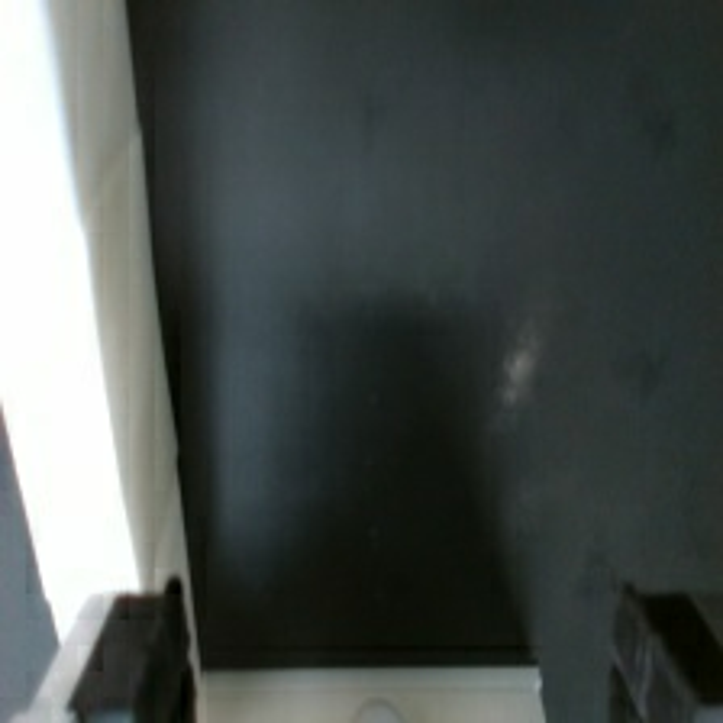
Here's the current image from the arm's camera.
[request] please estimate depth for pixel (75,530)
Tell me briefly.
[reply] The camera sees pixel (75,530) at a depth of 11.0 cm.
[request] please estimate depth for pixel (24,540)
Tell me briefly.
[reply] The camera sees pixel (24,540) at a depth of 15.0 cm.
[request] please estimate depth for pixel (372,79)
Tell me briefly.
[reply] The camera sees pixel (372,79) at a depth of 11.4 cm.
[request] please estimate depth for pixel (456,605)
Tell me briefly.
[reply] The camera sees pixel (456,605) at a depth of 16.6 cm.
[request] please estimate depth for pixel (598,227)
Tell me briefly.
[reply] The camera sees pixel (598,227) at a depth of 12.7 cm.
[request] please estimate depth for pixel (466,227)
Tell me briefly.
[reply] The camera sees pixel (466,227) at a depth of 12.5 cm.
